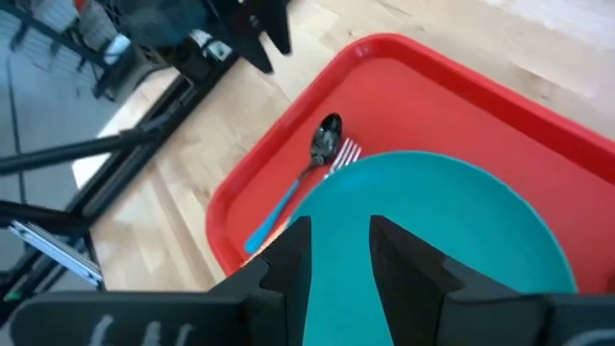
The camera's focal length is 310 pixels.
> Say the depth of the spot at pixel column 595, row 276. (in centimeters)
24.5
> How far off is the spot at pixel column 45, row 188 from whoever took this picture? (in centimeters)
221.1
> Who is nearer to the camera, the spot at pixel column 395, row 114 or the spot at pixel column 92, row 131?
spot at pixel column 395, row 114
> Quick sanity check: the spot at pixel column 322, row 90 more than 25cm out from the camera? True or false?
true
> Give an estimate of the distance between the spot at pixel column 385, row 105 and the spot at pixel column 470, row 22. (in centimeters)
13.5
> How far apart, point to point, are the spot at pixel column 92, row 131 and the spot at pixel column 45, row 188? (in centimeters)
55.4
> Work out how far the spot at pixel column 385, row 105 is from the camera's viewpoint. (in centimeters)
37.6
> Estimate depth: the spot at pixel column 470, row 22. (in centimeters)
36.1
